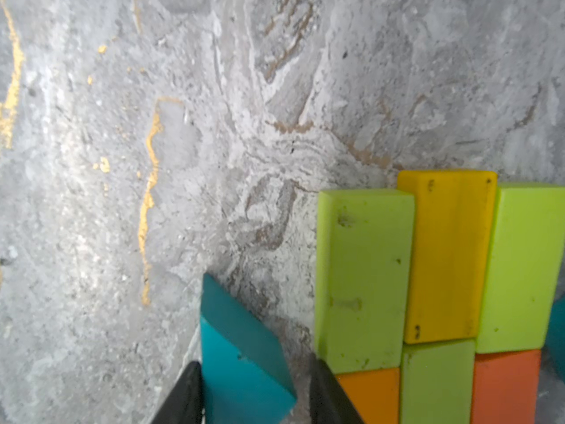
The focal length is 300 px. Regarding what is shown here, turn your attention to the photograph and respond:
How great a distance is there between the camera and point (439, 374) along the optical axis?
0.12 meters

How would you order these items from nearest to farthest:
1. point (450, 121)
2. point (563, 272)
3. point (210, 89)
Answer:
point (210, 89)
point (450, 121)
point (563, 272)

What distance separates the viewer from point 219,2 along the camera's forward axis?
9.1cm

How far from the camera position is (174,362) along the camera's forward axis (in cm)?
11.3

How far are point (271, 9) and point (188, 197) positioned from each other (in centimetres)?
6.3

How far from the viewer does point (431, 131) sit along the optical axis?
0.12 meters

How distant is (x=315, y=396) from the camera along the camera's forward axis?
3.46 inches

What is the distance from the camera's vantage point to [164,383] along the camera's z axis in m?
0.11

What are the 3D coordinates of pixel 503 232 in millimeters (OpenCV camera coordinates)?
(79, 7, 114)

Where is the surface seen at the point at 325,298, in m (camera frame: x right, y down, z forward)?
(0.014, 0.028, 0.106)

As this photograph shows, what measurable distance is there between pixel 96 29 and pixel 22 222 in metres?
0.06

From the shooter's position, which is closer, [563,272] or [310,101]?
[310,101]

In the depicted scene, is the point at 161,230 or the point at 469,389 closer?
the point at 161,230

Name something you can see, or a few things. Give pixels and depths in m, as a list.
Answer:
- grey marbled bench [76, 134]: 0.089 m
- teal triangular wooden wedge [243, 377]: 0.085 m

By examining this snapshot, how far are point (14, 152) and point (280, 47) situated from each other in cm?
9.0

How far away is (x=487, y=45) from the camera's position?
0.375 ft

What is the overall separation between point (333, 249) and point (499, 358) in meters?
0.09

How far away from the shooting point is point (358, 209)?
0.10 metres
